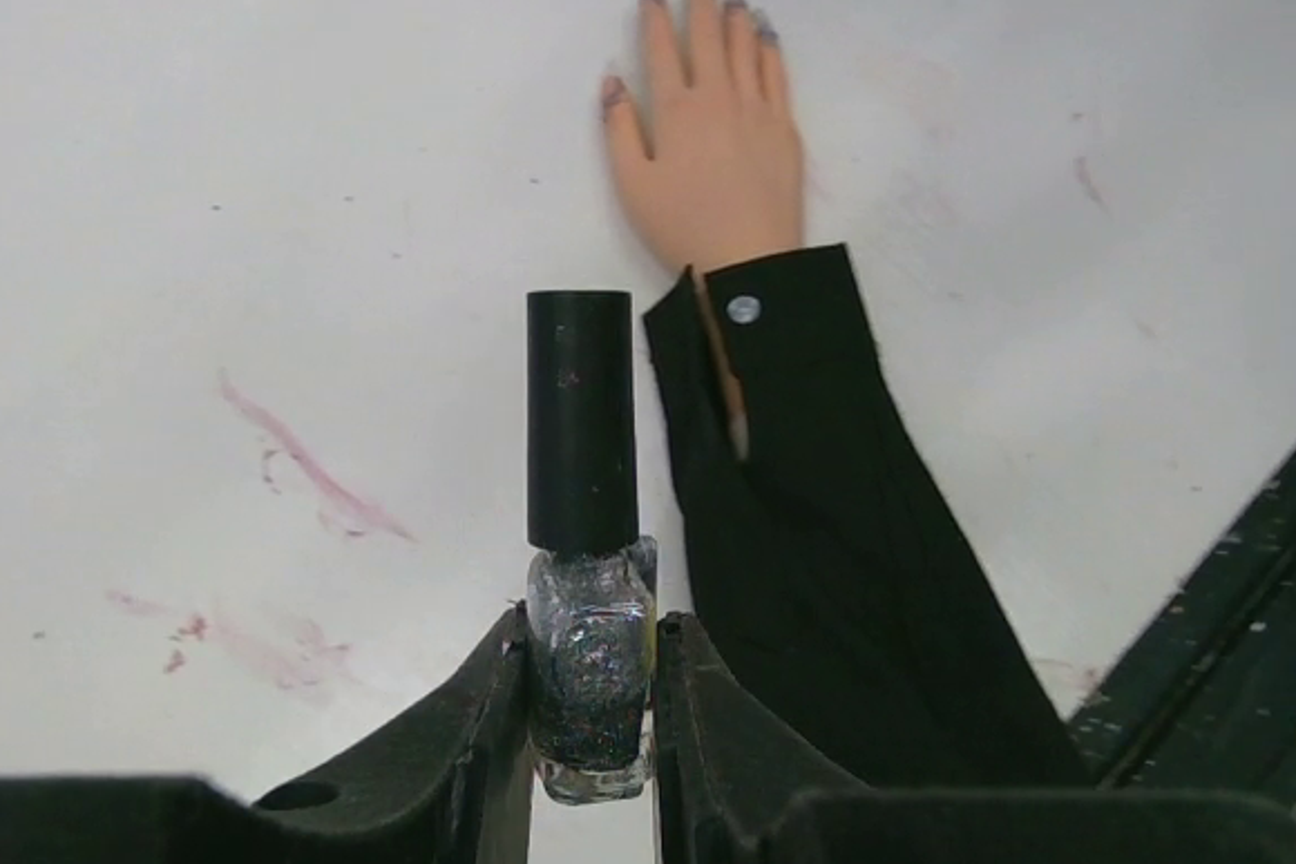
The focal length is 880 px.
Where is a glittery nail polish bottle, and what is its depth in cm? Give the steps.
Pixel: (595, 568)
Opposite edges: (591, 293), (591, 802)
Size in pixels = 802 - 293 = 509 px
Actual size ≈ 6.8 cm
Distance from the camera = focal length · actual size / size in pixels = 880 · 6.8 / 509 = 11.8 cm
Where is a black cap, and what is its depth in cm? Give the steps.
Pixel: (579, 329)
Opposite edges: (583, 291), (583, 554)
Size in pixels = 554 - 291 = 263 px
Actual size ≈ 3.6 cm
Distance from the camera = focal length · actual size / size in pixels = 880 · 3.6 / 263 = 12.0 cm
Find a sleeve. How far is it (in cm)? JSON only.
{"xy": [847, 603], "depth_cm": 33.2}
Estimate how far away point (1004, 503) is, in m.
0.387
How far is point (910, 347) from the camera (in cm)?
40.2
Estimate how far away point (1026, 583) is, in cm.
37.9
